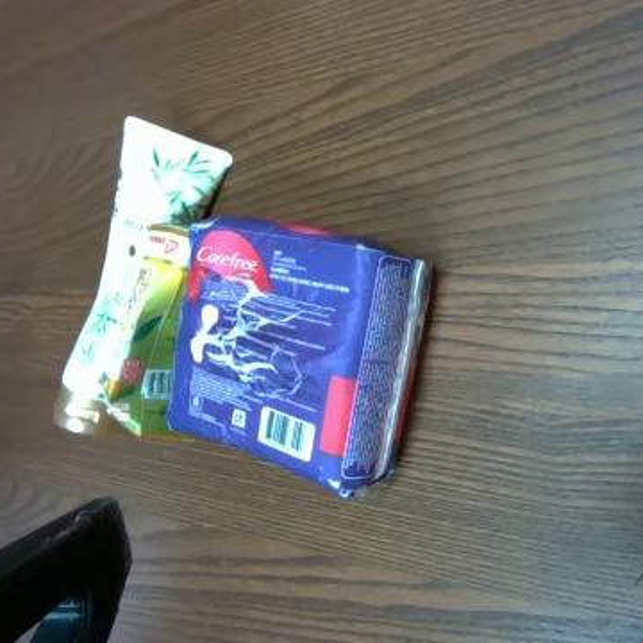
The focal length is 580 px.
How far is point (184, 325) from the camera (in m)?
0.319
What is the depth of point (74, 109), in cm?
48.6
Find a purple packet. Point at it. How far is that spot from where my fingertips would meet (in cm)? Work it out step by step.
Where the fingertips would meet: at (402, 531), depth ≈ 9.5 cm
Purple packet: at (308, 300), depth ≈ 28.1 cm
Forward = object depth − fingertip depth = 28.1 − 9.5 = 18.6 cm
Right of the fingertips ≈ -4.6 cm
Down from the fingertips ≈ -4.4 cm
Total distance = √(forward² + right² + down²) = √(18.6² + (-4.6)² + (-4.4)²) = 19.7 cm
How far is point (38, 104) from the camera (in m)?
0.512
